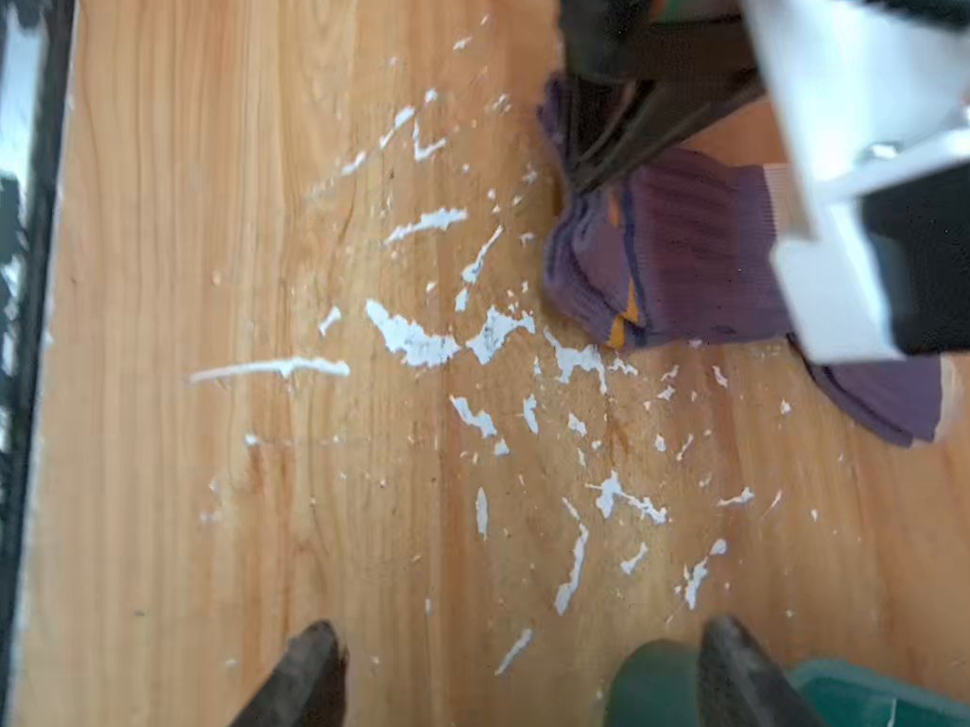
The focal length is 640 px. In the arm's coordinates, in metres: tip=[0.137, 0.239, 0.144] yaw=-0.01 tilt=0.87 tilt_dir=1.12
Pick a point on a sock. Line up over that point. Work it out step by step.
Sock: at (660, 272)
Going straight down, the gripper lands at: (328, 569)
Gap right in the picture ≈ 0.133 m
Gap up in the picture ≈ 0.111 m
Picture right, in the arm's axes = (cos(yaw), sin(yaw)) = (cos(-0.01), sin(-0.01)) = (1.000, -0.010)
Picture up, in the arm's axes = (-sin(yaw), cos(yaw)) = (0.010, 1.000)
Move = gap right × picture right + gap up × picture up = 0.133 × (1.000, -0.010) + 0.111 × (0.010, 1.000) = (0.134, 0.110) m
New position = tip + move = (0.137, 0.239) + (0.134, 0.110) = (0.271, 0.349) m
Length of the move = √(0.134² + 0.110²) = 0.173 m
Lined up before the move (within 0.02 m)? 0.173 ≥ 0.02, so no
